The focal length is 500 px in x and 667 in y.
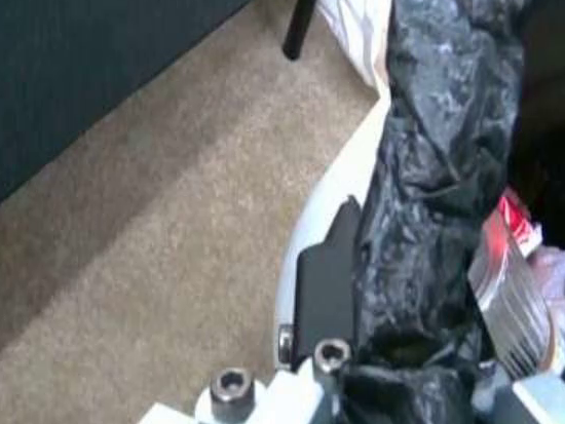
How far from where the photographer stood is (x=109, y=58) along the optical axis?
0.322 meters

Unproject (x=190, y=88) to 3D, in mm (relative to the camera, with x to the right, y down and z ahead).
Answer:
(-113, -114, 640)

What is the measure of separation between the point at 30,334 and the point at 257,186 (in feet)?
0.884

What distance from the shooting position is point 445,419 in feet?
0.278

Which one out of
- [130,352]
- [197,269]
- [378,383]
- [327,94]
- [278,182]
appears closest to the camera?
[378,383]

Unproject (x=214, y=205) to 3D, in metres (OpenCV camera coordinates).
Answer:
(-0.077, -0.004, 0.584)

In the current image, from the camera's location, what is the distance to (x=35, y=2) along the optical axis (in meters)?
0.254

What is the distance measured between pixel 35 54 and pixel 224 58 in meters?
0.423

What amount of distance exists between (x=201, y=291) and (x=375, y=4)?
36.2 cm

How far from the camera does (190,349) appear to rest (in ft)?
1.671

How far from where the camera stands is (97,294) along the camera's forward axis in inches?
19.76

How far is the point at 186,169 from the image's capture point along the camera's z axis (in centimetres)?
59.1

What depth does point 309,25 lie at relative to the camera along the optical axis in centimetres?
72.3

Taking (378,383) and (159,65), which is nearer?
(378,383)

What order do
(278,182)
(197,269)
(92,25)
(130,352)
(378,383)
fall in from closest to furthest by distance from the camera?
(378,383)
(92,25)
(130,352)
(197,269)
(278,182)

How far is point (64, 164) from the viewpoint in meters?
0.546

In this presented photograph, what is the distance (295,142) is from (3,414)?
0.400 meters

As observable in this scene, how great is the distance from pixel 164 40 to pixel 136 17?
4.1 centimetres

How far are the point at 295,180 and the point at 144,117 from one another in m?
0.191

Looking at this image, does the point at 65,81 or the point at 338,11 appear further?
the point at 338,11

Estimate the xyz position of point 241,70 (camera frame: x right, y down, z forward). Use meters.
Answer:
(-0.052, -0.141, 0.681)

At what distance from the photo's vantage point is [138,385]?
48.0 cm
